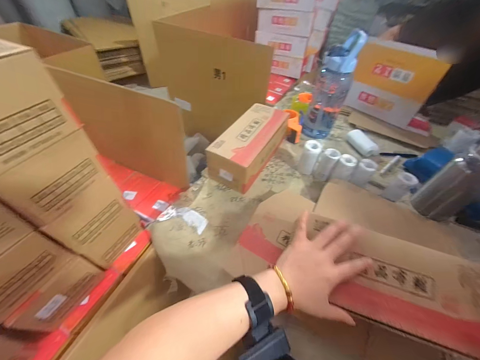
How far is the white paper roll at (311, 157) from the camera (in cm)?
65.2
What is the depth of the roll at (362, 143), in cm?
73.9
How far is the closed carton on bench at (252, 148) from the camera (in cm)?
65.6
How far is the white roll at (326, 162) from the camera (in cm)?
60.9
